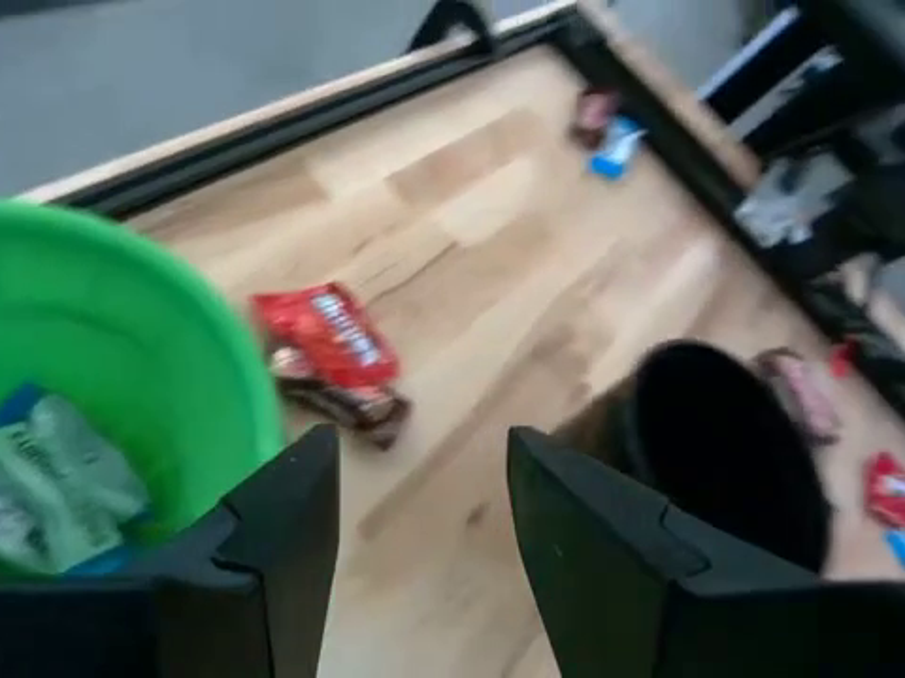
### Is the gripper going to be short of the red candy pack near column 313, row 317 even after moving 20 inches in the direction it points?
no

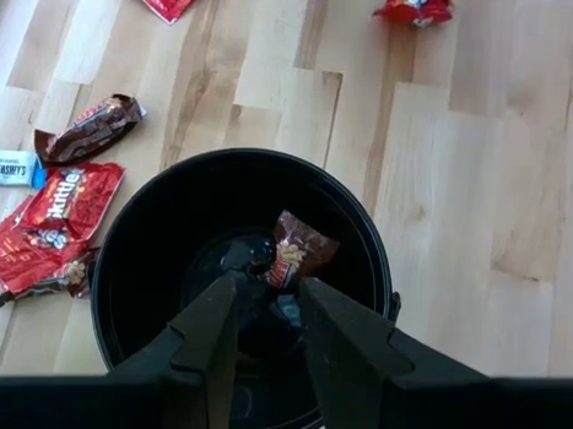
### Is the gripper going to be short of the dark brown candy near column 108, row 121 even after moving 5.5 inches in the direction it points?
yes

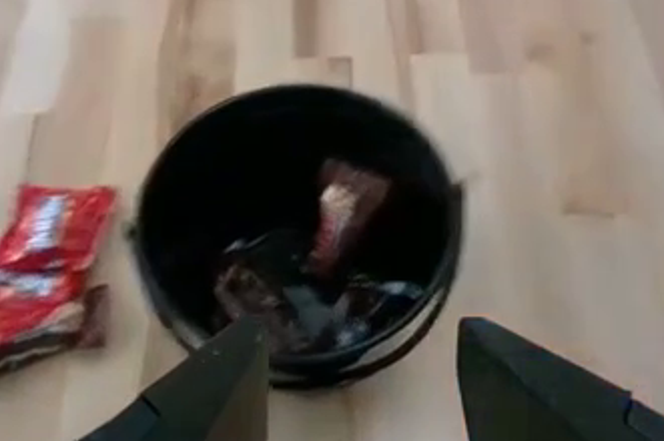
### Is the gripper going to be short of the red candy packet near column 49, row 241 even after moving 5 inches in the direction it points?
yes

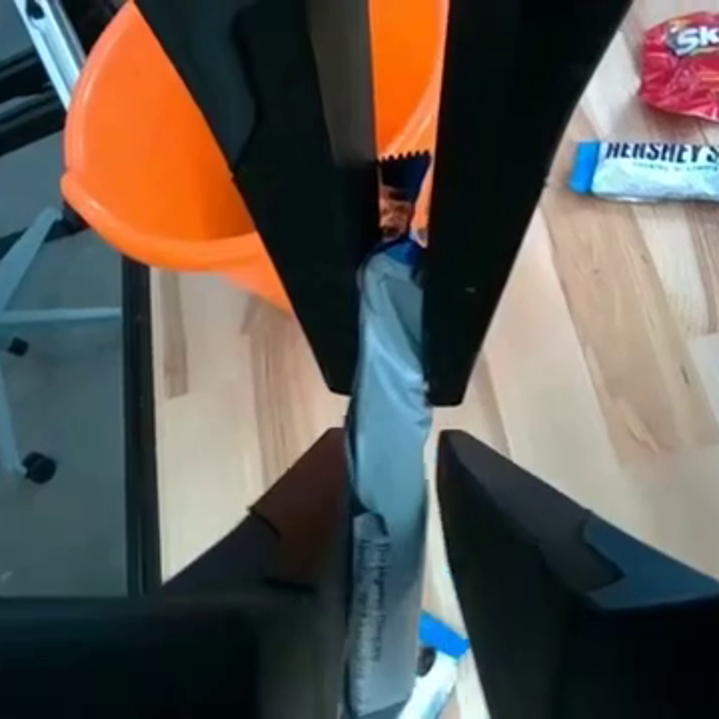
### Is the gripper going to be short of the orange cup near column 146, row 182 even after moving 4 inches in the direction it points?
yes

